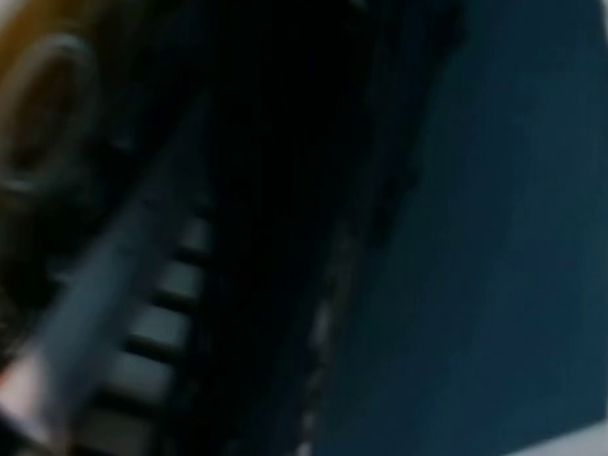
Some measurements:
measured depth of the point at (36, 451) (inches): 12
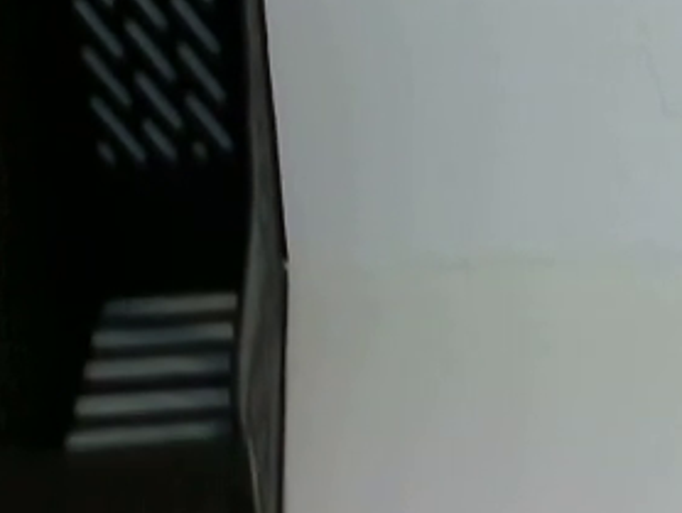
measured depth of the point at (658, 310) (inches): 23
